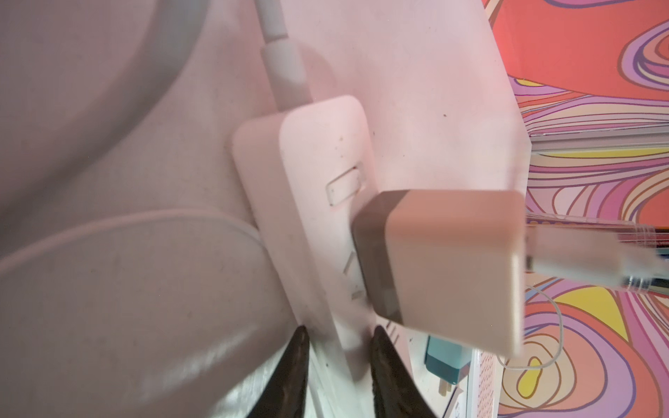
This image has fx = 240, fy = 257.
**Question:** Work out whether the point at (418, 380) or the point at (196, 34) is the more distant one. Answer in a sentence.
**Answer:** When the point at (418, 380) and the point at (196, 34) are compared by camera distance, the farther is the point at (418, 380).

**Question:** Depth estimate for the power strip at pixel (319, 217), please. (in mm) Answer in a sentence.
**Answer:** From the look of it, the power strip at pixel (319, 217) is 72 mm from the camera.

**Question:** The power strip at pixel (319, 217) and the point at (196, 34): distance? (in mm) Answer in a sentence.
**Answer:** A straight line from the power strip at pixel (319, 217) to the point at (196, 34) would be 59 mm long.

**Question:** Quick check: how far is the point at (395, 343) from the point at (418, 380)? (in mm) Answer in a sentence.
**Answer:** A string stretched from the point at (395, 343) to the point at (418, 380) would measure 133 mm.

**Question:** Is the point at (287, 164) nearer than 100 mm to the camera or not? (yes/no)
**Answer:** yes

**Question:** Camera distance of the point at (199, 311)? (in mm) Answer in a sentence.
**Answer:** Looking through the camera, the point at (199, 311) is about 74 mm away.

